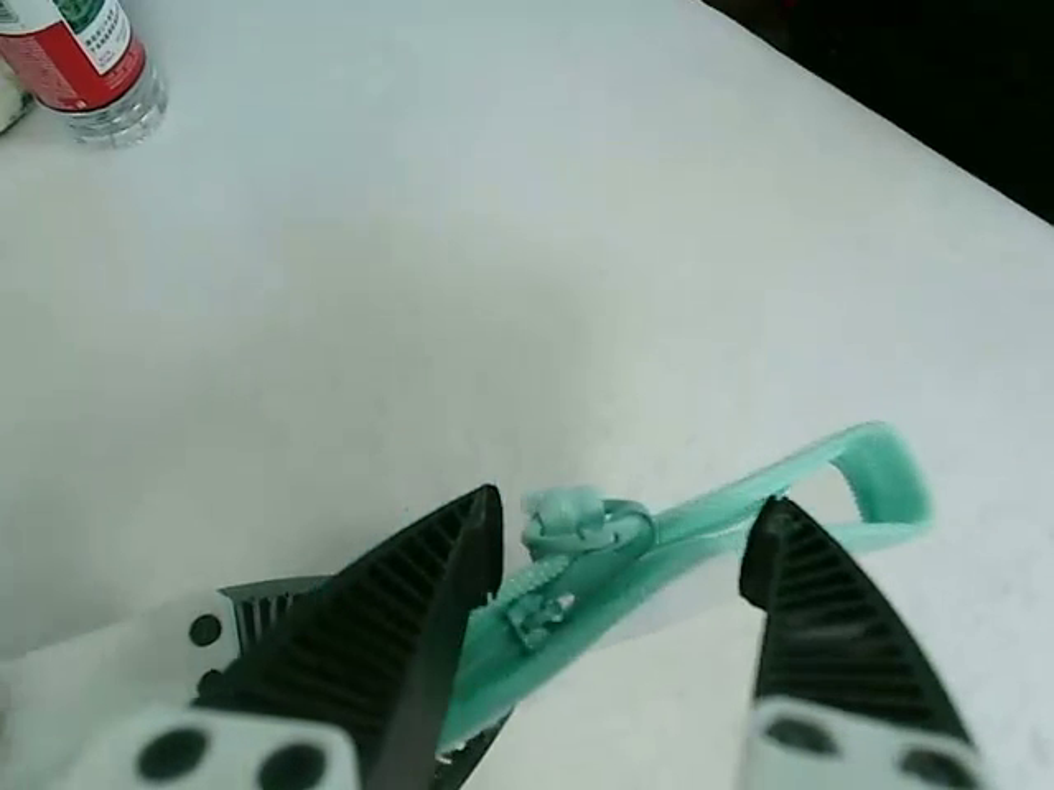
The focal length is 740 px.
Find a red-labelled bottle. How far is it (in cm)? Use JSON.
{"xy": [74, 56], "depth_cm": 35.8}
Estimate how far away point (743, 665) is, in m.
0.33
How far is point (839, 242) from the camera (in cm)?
40.6
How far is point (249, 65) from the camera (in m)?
0.43
